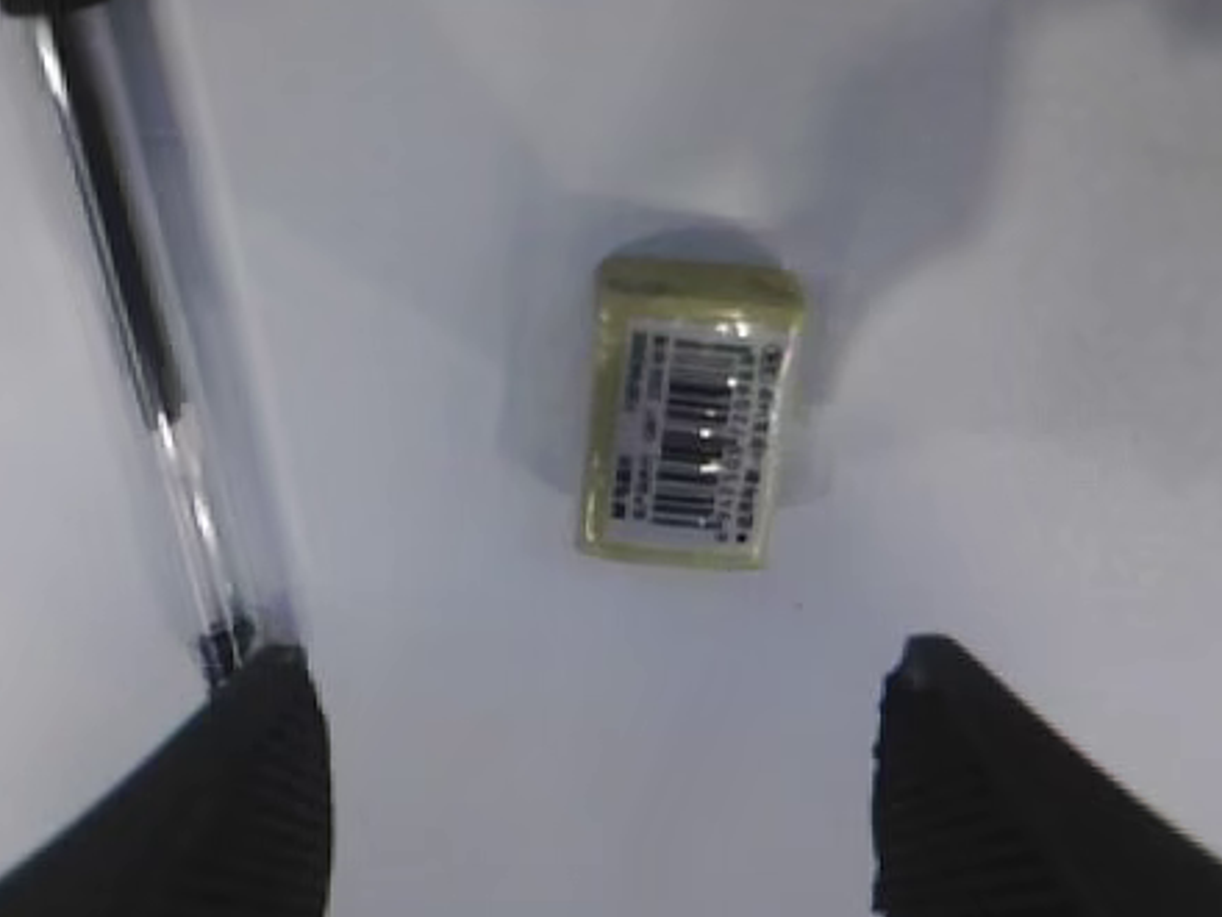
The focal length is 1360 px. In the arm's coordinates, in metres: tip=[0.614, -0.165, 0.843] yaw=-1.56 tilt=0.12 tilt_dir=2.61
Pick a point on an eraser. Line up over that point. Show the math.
Eraser: pixel (690, 443)
Going straight down, the gripper lands at: (608, 478)
Offset right in the picture: about 0.009 m
Offset up in the picture: about 0.005 m
Picture right, in the arm's axes = (cos(yaw), sin(yaw)) = (cos(-1.56), sin(-1.56)) = (0.011, -1.000)
Picture up, in the arm's axes = (-sin(yaw), cos(yaw)) = (1.000, 0.011)
Move = offset right * picture right + offset up * picture up = 0.009 * (0.011, -1.000) + 0.005 * (1.000, 0.011) = (0.005, -0.009) m
Goal = tip + move = (0.614, -0.165) + (0.005, -0.009) = (0.619, -0.174) m
Distance to move = sqrt(0.005^2 + (-0.009)^2) = 0.010 m
Already lined up (within 0.02 m)? 0.010 < 0.02, so yes
